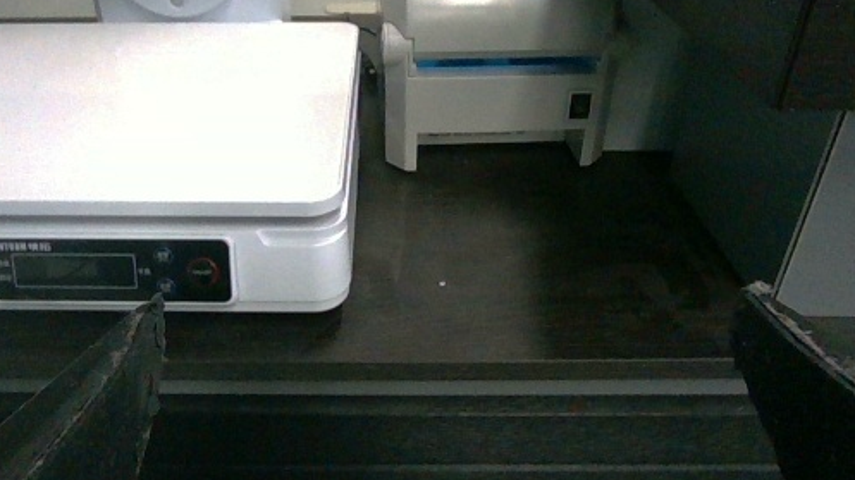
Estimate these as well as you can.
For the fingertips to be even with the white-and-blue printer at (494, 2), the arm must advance 40.6 centimetres.
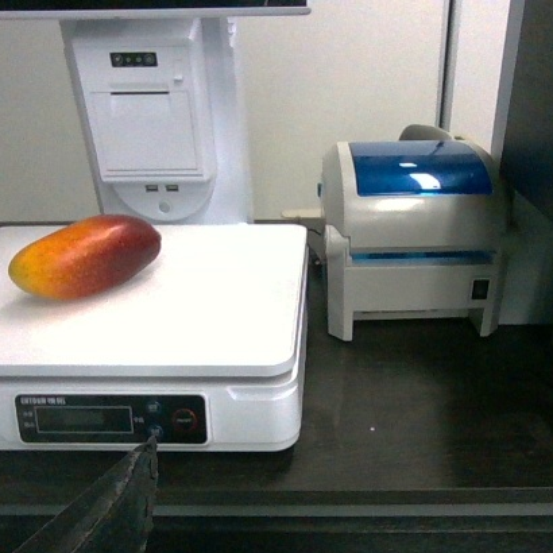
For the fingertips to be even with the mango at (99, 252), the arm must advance 32.1 centimetres.
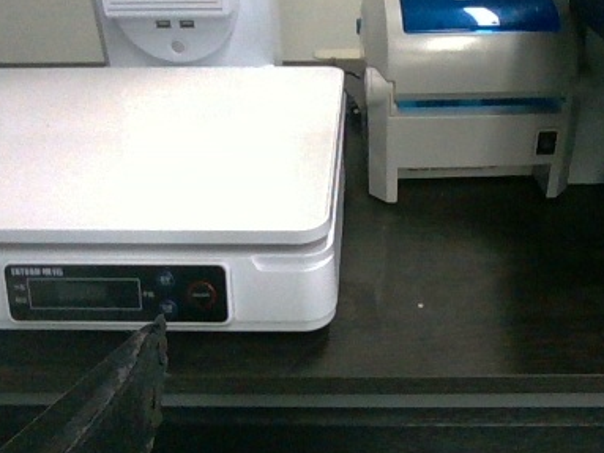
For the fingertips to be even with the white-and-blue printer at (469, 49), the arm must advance 40.6 centimetres.
